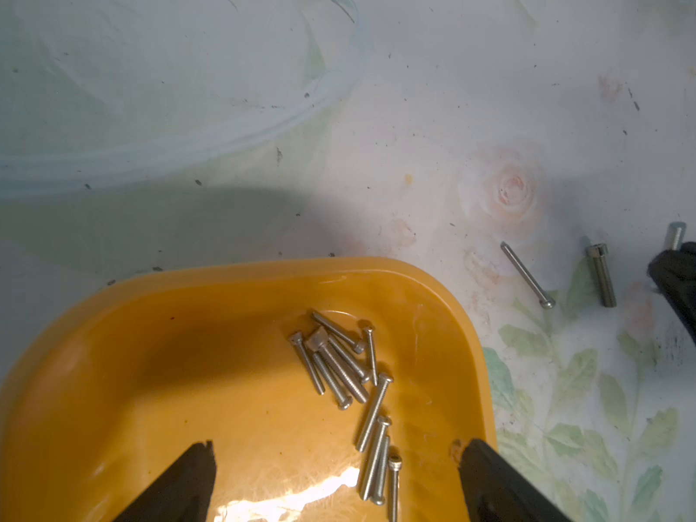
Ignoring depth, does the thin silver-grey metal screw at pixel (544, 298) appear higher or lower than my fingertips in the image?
higher
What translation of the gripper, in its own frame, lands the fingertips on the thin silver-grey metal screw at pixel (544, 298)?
right 15.2cm, down 2.0cm, forward 12.3cm
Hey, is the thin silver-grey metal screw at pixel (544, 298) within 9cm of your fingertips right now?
no
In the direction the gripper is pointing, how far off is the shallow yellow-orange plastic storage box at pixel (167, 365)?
4.7cm
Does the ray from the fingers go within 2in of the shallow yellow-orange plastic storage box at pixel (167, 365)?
no
